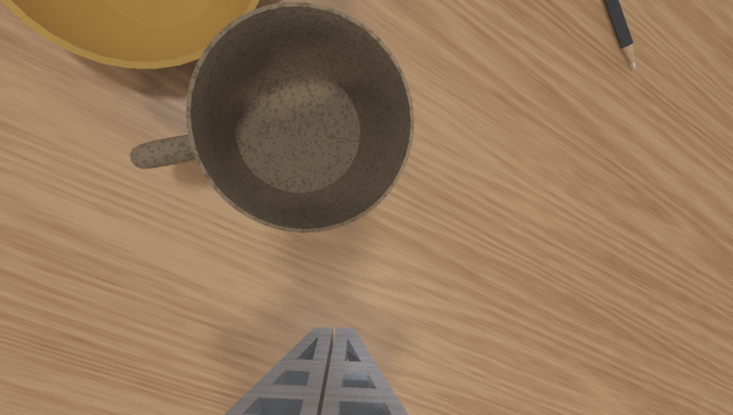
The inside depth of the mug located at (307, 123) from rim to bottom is 7.3 cm.
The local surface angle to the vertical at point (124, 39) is 45°.
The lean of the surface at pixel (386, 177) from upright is 1°.
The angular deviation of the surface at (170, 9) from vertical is 89°.
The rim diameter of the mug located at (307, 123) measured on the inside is 8.3 cm.
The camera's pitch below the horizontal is 74°.
